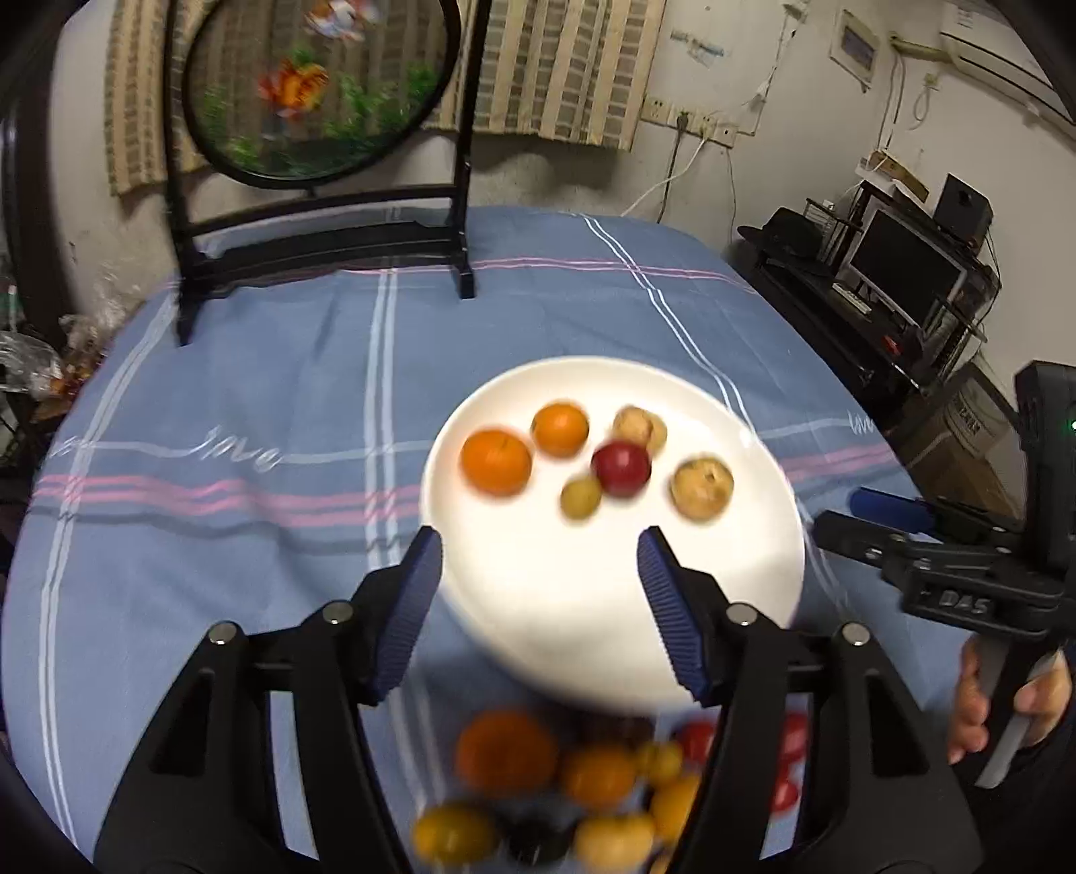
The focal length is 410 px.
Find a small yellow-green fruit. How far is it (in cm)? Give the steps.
Location: (580, 496)
Endpoints: (580, 475), (580, 521)
Apparent span = 521 − 475 = 46 px
Actual span ≈ 2.8 cm
Distance = focal length × actual span / apparent span = 410 × 2.8 / 46 = 25.0 cm
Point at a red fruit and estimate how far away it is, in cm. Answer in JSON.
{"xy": [621, 468], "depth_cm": 25.3}
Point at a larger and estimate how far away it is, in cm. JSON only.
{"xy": [701, 488], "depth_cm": 25.5}
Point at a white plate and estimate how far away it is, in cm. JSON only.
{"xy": [579, 606], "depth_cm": 22.0}
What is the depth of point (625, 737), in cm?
14.9
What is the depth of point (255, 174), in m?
0.296
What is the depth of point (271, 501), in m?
0.230
